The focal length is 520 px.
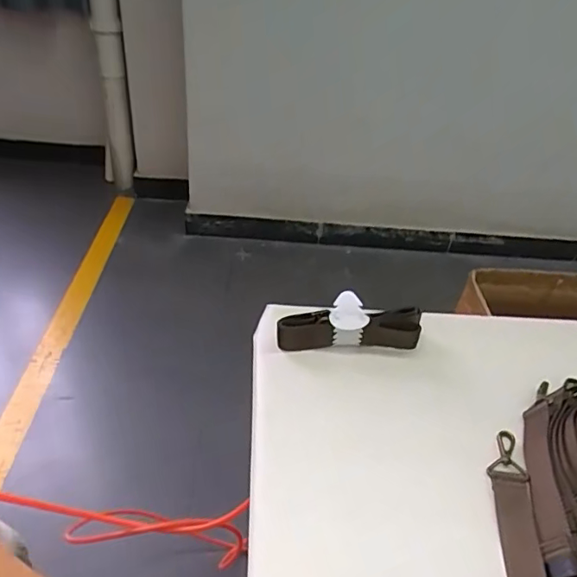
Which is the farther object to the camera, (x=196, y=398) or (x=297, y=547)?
(x=196, y=398)

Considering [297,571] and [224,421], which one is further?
[224,421]

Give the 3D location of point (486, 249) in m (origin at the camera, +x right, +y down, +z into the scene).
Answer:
(0.925, -0.183, 2.438)

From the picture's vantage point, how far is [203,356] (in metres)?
2.120

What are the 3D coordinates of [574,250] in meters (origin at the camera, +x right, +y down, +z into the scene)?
(1.294, -0.170, 2.363)

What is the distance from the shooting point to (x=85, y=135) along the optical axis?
2.672 metres

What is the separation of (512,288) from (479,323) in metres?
0.394

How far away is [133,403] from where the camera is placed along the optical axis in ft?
6.280

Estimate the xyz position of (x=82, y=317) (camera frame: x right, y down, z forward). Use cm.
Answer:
(-78.4, 11.0, 198.9)

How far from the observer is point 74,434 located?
167.2cm

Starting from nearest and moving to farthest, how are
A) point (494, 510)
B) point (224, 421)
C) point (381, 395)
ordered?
point (494, 510)
point (381, 395)
point (224, 421)

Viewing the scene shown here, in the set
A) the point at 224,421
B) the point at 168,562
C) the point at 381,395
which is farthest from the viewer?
the point at 224,421

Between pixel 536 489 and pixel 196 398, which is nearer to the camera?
pixel 536 489

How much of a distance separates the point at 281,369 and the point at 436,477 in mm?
219

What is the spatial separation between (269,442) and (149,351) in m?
1.623

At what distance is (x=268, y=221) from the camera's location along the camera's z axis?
2.280 m

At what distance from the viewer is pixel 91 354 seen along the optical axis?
198.1 centimetres

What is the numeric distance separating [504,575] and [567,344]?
1.154ft

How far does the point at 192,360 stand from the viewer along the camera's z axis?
2098 millimetres

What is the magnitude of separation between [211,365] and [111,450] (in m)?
0.495

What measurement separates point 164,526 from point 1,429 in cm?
105.0

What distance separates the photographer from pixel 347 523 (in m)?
0.509

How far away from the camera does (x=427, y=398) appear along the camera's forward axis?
2.071 ft
